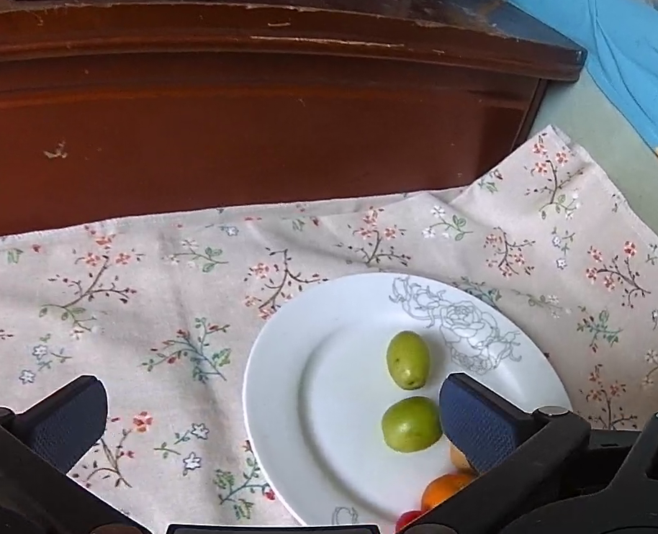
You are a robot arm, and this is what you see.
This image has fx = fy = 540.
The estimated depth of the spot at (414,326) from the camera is 34.5 centimetres.
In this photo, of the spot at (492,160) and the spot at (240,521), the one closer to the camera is the spot at (240,521).
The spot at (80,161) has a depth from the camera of 30.4 centimetres.
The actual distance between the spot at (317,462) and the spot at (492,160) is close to 31.0 centimetres.
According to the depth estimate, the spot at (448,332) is 34.8 centimetres from the camera.
